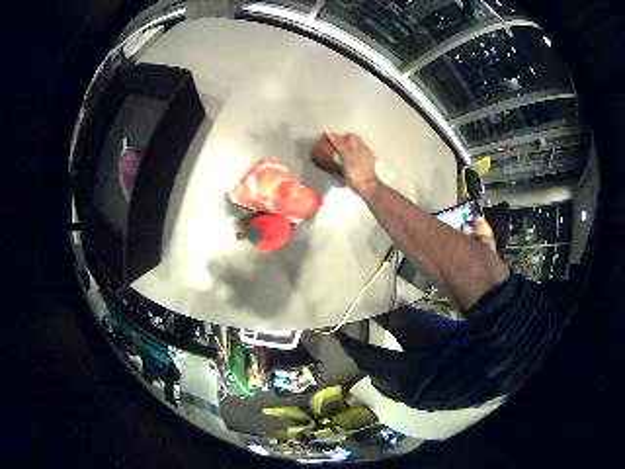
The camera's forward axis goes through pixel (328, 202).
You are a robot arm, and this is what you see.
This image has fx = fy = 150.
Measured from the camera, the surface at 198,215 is 0.231 m away.
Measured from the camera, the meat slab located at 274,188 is 0.247 m away.
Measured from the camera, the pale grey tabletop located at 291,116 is 0.342 m away.
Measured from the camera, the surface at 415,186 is 0.554 m away.
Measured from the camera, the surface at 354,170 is 0.260 m away.
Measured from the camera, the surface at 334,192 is 0.382 m away.
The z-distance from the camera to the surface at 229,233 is 0.259 m.
